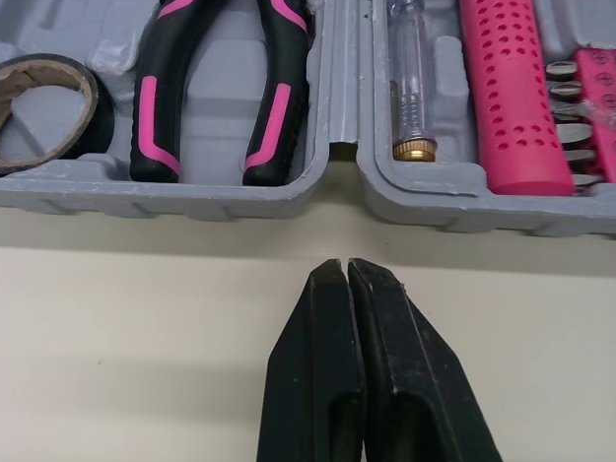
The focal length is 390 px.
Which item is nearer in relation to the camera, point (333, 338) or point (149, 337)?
point (333, 338)

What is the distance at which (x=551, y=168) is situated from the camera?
101mm

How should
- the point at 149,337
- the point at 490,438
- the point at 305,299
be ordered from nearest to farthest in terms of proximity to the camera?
the point at 490,438, the point at 305,299, the point at 149,337

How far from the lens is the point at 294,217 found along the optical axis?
0.114 metres

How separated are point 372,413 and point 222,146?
0.294ft

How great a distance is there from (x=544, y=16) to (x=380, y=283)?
0.112 metres

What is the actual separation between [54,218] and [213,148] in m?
0.052

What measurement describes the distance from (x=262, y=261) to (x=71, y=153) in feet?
0.210

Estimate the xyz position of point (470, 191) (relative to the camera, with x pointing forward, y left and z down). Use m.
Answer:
(0.098, -0.042, -0.010)

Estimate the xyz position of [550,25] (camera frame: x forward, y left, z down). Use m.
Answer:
(0.123, -0.078, -0.066)

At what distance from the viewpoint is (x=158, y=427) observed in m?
0.096

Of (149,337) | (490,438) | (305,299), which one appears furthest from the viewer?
(149,337)

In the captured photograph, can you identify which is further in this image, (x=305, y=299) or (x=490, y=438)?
(x=305, y=299)

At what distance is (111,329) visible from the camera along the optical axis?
0.106 metres

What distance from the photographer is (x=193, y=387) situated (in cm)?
10.0

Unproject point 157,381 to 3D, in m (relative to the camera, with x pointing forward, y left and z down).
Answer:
(0.100, 0.039, 0.039)

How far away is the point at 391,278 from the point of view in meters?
0.082

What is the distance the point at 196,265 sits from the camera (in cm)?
11.1

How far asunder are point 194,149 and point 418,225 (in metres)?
0.072

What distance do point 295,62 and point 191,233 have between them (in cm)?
6.0

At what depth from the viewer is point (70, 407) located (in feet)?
0.324

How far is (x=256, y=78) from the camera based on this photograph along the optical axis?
0.125 m
